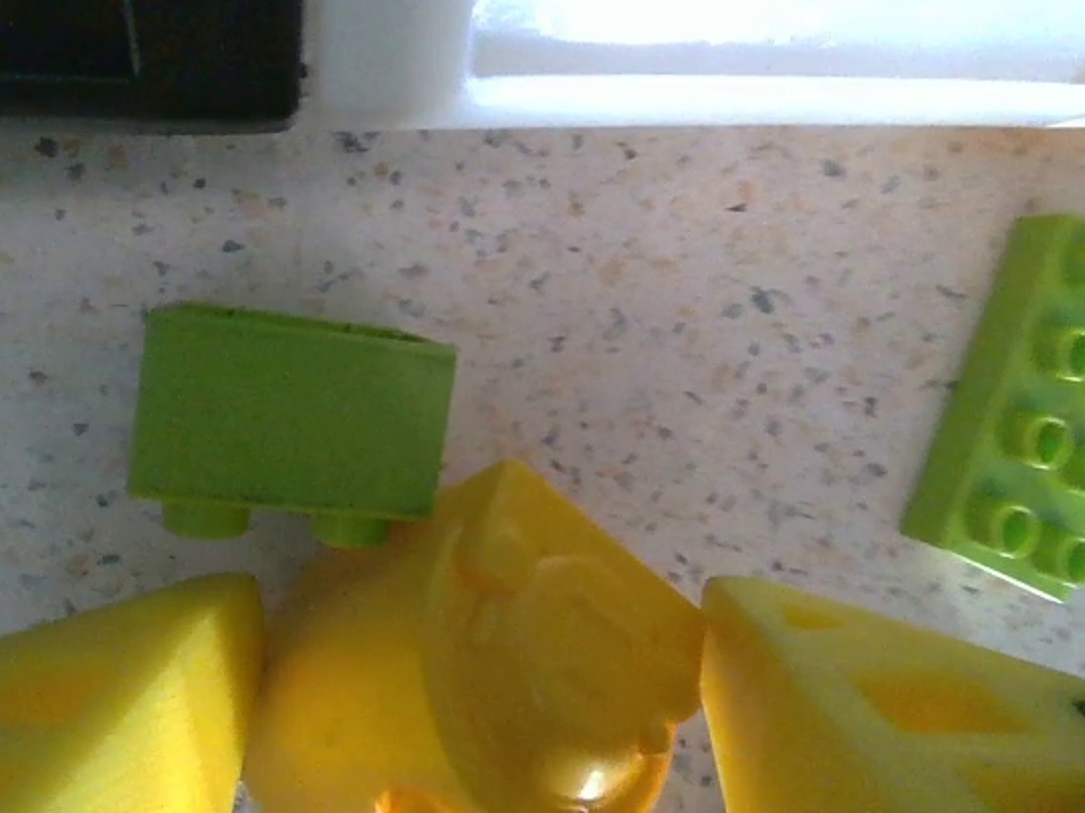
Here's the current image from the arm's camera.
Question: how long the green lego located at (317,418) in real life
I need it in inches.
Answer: 1.2

